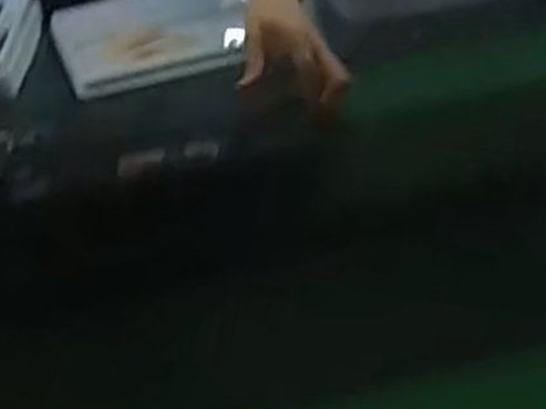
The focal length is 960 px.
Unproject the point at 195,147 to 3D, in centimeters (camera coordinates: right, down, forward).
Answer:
(-6.5, -4.8, 82.3)

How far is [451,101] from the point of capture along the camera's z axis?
112.9 centimetres

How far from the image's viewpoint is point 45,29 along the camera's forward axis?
1247 millimetres

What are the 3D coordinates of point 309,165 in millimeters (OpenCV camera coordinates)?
(31, -33, 810)

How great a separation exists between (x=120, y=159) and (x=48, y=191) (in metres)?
0.066

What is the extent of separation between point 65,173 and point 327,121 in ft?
0.748

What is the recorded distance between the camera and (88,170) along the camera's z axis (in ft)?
2.676

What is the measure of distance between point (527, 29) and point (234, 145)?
1.497ft

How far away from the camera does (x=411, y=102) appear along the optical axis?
3.713ft

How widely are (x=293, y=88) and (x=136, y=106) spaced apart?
176 millimetres

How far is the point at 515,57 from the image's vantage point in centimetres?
110.5

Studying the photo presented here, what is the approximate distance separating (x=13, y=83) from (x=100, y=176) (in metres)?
0.301

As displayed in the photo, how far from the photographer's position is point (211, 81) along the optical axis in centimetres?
97.3

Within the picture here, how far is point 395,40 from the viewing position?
1112mm

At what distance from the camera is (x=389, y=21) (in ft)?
3.617

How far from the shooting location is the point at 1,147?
904 mm

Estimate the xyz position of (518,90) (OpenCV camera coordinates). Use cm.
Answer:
(29.0, -13.4, 111.2)

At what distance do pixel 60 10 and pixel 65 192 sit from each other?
589 mm
